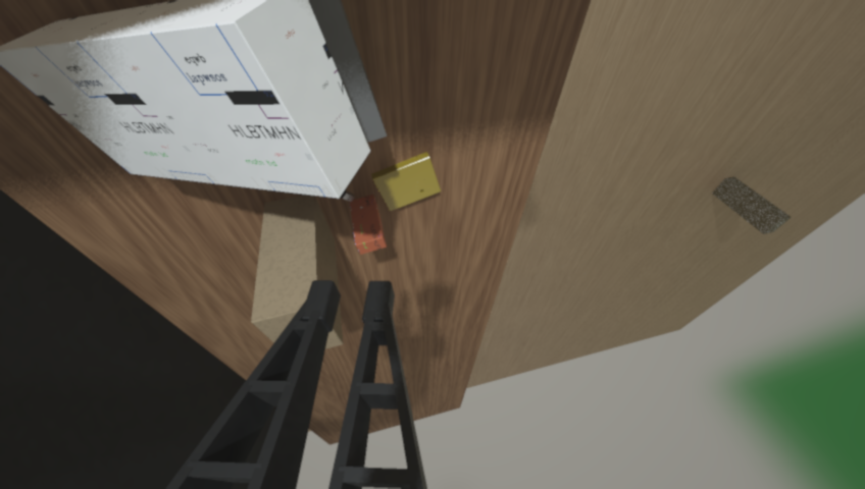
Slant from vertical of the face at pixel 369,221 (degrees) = 0
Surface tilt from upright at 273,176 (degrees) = 56
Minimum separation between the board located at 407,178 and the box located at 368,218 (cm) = 0.9
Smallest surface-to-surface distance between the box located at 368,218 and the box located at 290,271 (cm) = 3.5
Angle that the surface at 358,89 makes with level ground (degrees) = 0
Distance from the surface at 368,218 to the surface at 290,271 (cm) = 10.5
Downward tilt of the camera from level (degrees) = 39
